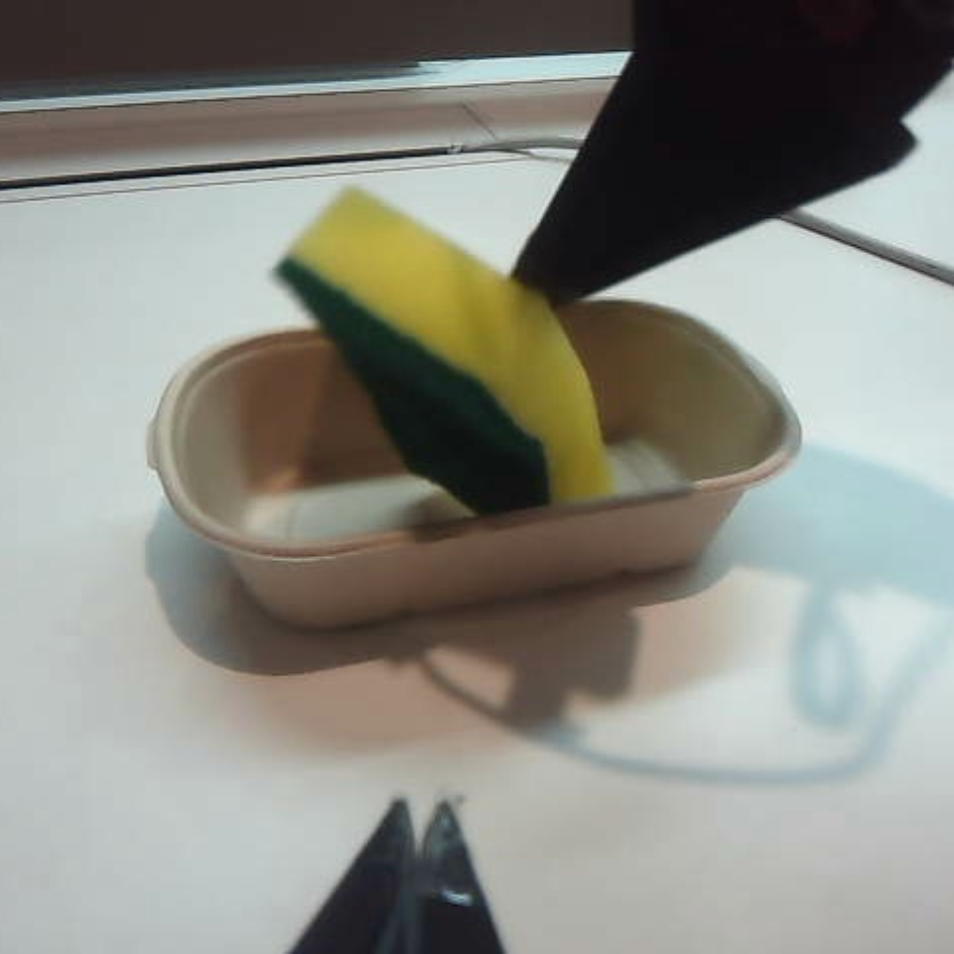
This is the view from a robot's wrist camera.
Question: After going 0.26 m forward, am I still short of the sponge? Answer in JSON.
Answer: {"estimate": false}

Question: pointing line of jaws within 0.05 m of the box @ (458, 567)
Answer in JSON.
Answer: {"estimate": false}

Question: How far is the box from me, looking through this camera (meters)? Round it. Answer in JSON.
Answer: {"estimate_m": 0.25}

